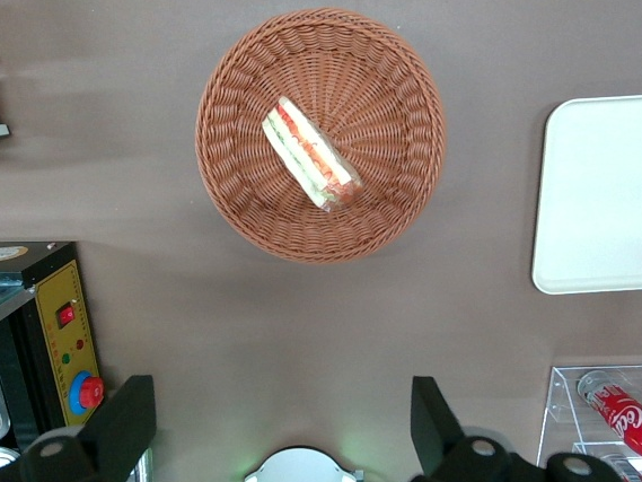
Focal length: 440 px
[request] Range to the point at (255, 73)? Give it in mm.
[reply] Its depth is about 529 mm.
[request] depth from camera for the round reddish-brown wicker basket @ (237, 181)
Give it in mm.
[reply] 565 mm, roughly.
[request] Compute the depth of the red button @ (66, 316) in camera coordinates. Give it in mm.
[reply] The depth is 576 mm.
[request] What is the depth value of the sandwich @ (310, 152)? Give it in mm.
[reply] Maybe 479 mm.
[request] dist the round reddish-brown wicker basket @ (237, 181) to the red button @ (66, 316)? Give it in mm.
[reply] It comes to 291 mm.
[request] Of the cream tray @ (615, 192) and the point at (192, 382), which has the smaller depth?
[reply] The cream tray @ (615, 192) is closer.
[request] What's the depth to the point at (457, 348)? Give it in mm.
[reply] That's 662 mm.
